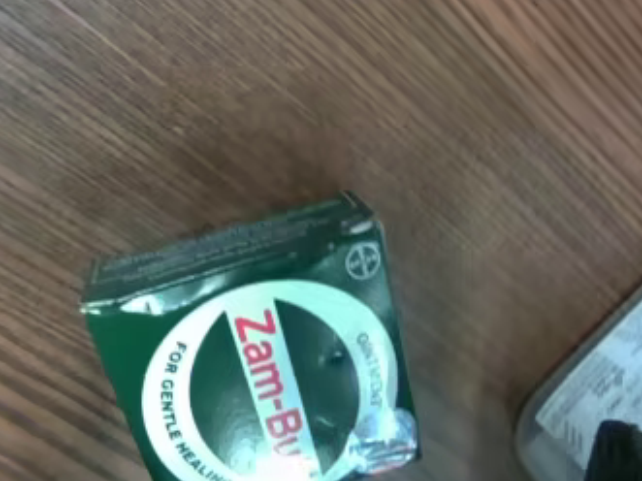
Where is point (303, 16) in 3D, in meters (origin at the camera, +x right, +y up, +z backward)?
(-0.004, 0.050, -0.139)

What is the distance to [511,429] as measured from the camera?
186mm

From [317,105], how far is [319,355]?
57 mm

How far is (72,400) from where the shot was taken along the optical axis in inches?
6.02

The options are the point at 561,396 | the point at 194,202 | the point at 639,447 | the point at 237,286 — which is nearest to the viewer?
the point at 639,447

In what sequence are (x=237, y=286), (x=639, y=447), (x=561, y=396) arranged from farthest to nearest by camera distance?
(x=561, y=396) > (x=237, y=286) > (x=639, y=447)

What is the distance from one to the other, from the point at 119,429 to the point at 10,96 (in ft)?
0.279

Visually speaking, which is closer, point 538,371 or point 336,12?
point 336,12

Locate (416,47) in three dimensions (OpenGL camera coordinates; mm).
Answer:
(22, 45, -147)

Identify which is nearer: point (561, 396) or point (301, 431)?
point (301, 431)

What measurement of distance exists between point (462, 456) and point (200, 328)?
0.099 metres

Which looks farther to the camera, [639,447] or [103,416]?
[103,416]

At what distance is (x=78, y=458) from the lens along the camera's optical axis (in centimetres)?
15.8

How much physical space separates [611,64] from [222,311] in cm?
11.4

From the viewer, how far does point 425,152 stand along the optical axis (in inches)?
6.10

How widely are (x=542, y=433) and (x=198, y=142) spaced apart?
0.121 metres

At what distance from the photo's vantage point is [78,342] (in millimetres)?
149

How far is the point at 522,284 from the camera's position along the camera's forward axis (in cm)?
17.3

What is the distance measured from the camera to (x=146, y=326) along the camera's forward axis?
123 mm

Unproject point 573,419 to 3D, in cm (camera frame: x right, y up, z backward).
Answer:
(6.5, -4.6, -16.7)

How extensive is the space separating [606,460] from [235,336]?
0.069 meters

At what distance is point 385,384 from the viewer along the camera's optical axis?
139 millimetres

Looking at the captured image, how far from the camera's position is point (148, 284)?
12.5cm
